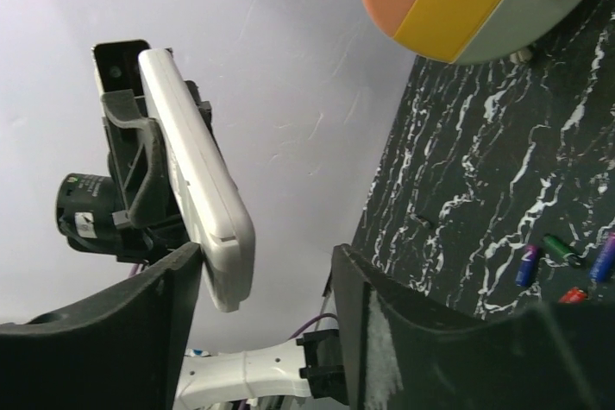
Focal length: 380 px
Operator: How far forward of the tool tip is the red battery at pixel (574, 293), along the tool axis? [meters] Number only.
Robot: 0.066
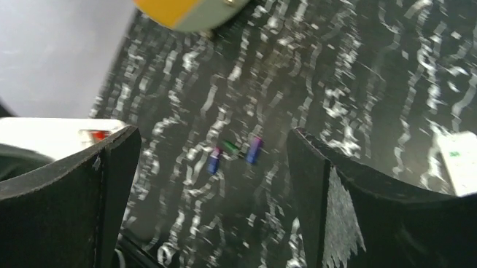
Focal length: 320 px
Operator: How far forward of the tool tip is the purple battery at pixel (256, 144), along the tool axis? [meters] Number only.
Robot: 0.173
